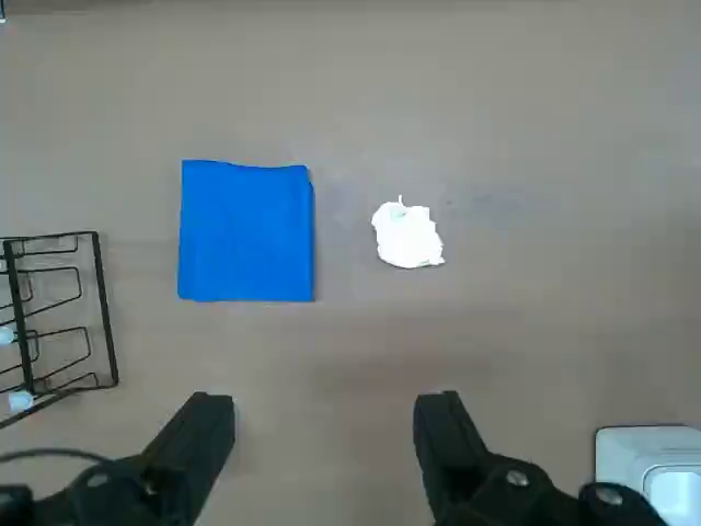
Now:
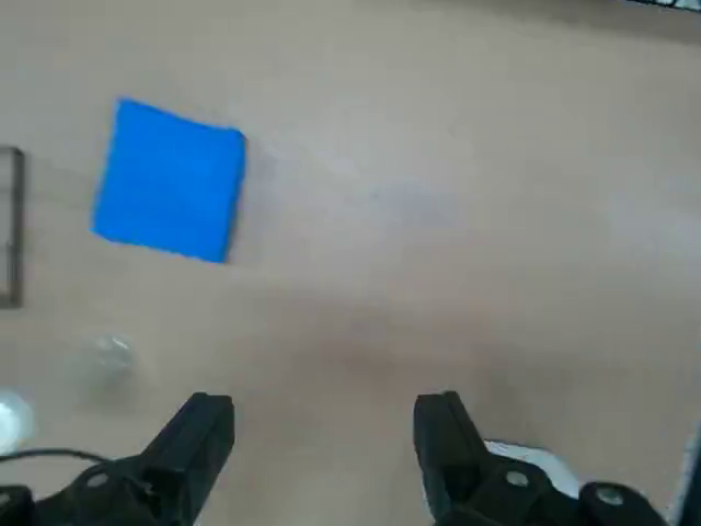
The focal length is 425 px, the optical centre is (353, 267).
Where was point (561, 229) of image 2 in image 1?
[650, 194]
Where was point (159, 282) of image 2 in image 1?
[251, 333]
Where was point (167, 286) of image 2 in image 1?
[259, 336]
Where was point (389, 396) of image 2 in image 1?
[506, 403]
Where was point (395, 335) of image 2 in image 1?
[501, 339]
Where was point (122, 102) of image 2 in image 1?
[185, 162]
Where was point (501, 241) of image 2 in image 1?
[589, 220]
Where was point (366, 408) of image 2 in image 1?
[485, 420]
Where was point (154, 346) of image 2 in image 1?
[258, 400]
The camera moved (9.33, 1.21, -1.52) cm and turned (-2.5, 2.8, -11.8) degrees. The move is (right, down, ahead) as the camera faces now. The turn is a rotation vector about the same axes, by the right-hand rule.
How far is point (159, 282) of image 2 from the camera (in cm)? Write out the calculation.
Match in image 1: (251, 333)
Lens distortion: small
Without the rotation = (251, 333) rotated by (2.5, -2.8, 11.8) degrees = (220, 290)
Disparity in x = 220 − 159 = 61 px
Pixels from centre = 220 − 353 = -133 px
Depth = (focal length × move right − pixels from centre × move ahead) ÷ disparity = (425 × 9.33 − (-133) × (-1.52)) ÷ 61 = (3965.25 − 202.16) ÷ 61 = 3763.09 ÷ 61 = 61.7 cm
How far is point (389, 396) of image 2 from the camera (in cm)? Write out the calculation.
Match in image 1: (506, 403)
Lens distortion: small
Without the rotation = (506, 403) rotated by (2.5, -2.8, 11.8) degrees = (453, 406)
Disparity in x = 453 − 389 = 64 px
Pixels from centre = 453 − 353 = 100 px
Depth = (focal length × move right − pixels from centre × move ahead) ÷ disparity = (425 × 9.33 − 100 × (-1.52)) ÷ 64 = (3965.25 − (-152)) ÷ 64 = 4117.25 ÷ 64 = 64.3 cm
